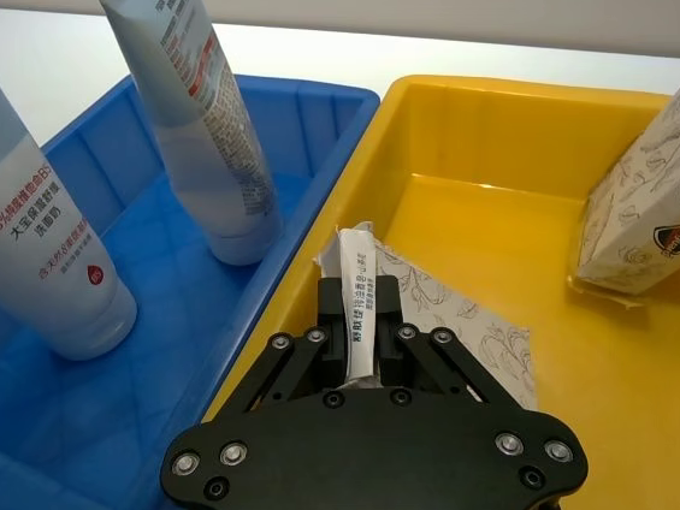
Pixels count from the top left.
Give a pixel on the flat patterned packet, and its distance along the optical axis in m. -> (463, 319), 0.19 metres
Depth reading at the small white carton seen at (356, 288)? [m] Round it. Use a full sentence. -> The estimated depth of the small white carton seen at (356, 288) from the camera is 0.16 metres.
